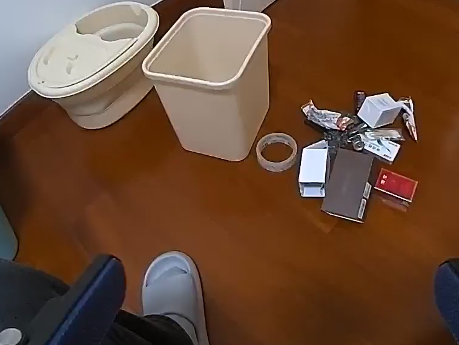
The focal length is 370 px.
If y counts upward from the bottom of the image, does min(y of the red pack at (395,183), y of the beige lidded pail at (94,63)) equal the y of the red pack at (395,183)? Answer in JSON.
Answer:
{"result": "yes"}
Using pixel coordinates with the origin at the top-left corner, does the tape roll at (275,153) have a smaller x value than the beige lidded pail at (94,63)? Answer in JSON.
Answer:
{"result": "no"}
If y grows downward from the top of the photo, does the beige lidded pail at (94,63) have a bigger y than the tape roll at (275,153)? Answer in JSON.
Answer:
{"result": "no"}
